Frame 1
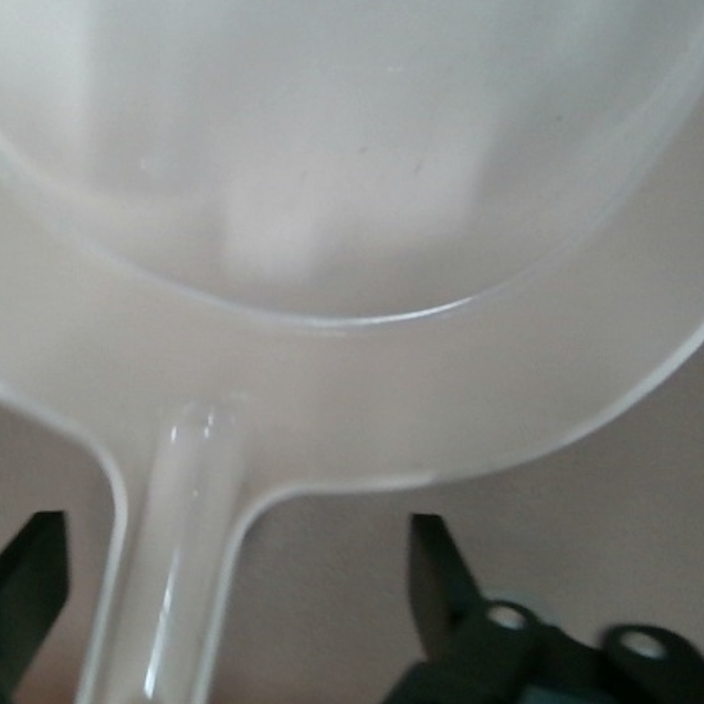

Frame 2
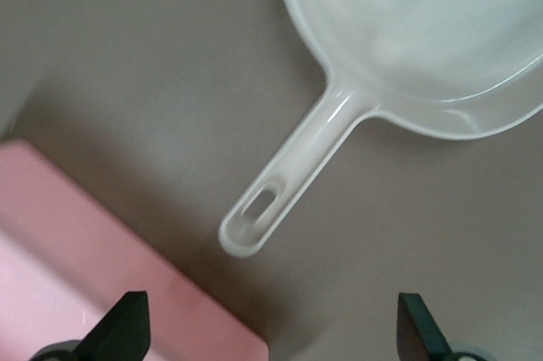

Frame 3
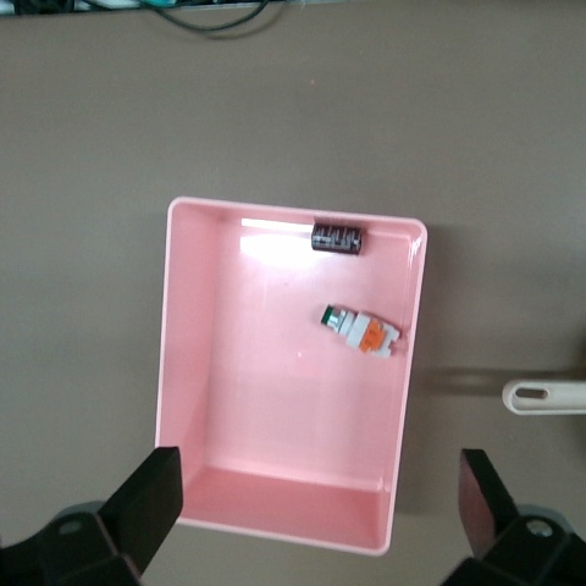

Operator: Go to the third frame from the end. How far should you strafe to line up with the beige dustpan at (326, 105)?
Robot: Right by 23 mm
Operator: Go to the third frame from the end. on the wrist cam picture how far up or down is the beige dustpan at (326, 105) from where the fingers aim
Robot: Up by 116 mm
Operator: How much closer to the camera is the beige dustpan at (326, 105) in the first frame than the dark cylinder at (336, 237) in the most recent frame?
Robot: 334 mm
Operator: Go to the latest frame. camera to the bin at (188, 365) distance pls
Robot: About 511 mm
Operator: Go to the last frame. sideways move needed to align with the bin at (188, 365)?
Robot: Left by 165 mm
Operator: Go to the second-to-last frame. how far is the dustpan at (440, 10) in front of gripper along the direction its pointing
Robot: About 161 mm
